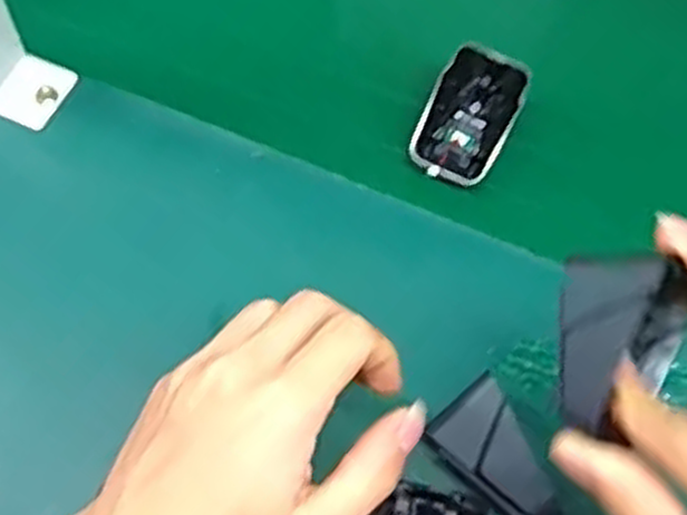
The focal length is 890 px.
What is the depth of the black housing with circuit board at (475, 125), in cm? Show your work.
Opposite edges: (494, 52), (439, 179)
Real size ≈ 7.8 cm
Size in pixels = √((494 − 439)² + (179 − 52)²) = 138 px
Distance from the camera = focal length × real size ÷ size in pixels = 890 × 7.8 ÷ 138 = 50.3 cm
